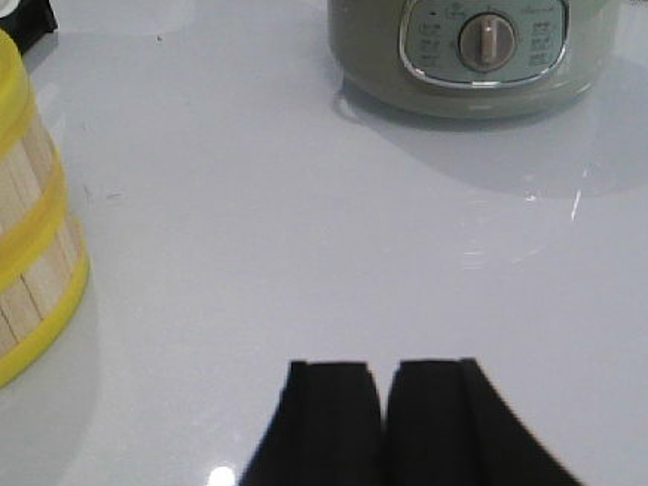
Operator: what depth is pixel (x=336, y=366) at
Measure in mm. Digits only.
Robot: 114
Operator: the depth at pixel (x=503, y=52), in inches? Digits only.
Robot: 20.2
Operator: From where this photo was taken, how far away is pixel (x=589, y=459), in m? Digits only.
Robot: 0.344
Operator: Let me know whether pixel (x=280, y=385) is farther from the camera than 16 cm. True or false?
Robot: true
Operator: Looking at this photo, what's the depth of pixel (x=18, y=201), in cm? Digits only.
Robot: 39.2
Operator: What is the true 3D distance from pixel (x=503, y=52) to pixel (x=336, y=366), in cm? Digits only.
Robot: 44.6
